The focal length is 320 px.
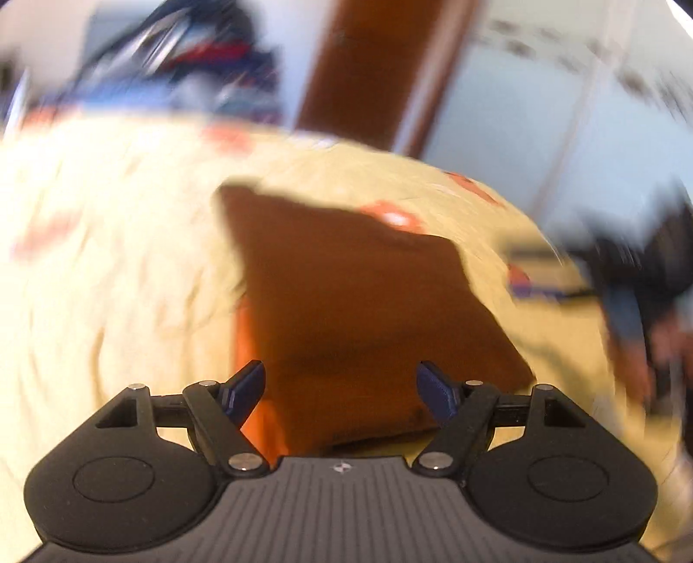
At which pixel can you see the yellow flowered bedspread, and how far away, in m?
[117,281], 0.218 m

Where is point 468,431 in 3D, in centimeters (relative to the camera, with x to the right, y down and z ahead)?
(3.2, 3.6, 7.0)

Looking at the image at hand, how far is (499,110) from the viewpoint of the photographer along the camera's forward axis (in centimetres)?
107.7

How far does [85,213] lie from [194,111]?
1.720 meters

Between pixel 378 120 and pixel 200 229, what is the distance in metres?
2.594

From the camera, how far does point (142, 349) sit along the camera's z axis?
18.7 centimetres

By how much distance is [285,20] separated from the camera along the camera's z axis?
5.547 ft

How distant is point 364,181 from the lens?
544mm

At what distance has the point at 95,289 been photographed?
0.204m

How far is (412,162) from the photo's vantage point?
2.473 feet

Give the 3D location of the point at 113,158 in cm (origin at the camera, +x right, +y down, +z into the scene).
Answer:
(-32.7, -18.6, 35.3)

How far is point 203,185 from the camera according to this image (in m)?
0.369

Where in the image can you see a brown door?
(373,73)

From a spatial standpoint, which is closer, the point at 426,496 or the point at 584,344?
the point at 426,496

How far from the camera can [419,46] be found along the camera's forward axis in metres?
2.068

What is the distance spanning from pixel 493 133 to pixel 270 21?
1756mm

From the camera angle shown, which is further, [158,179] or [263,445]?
[158,179]

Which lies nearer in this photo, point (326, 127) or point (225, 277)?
point (225, 277)

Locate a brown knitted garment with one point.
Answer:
(360, 299)

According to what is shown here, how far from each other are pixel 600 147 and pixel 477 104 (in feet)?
2.155
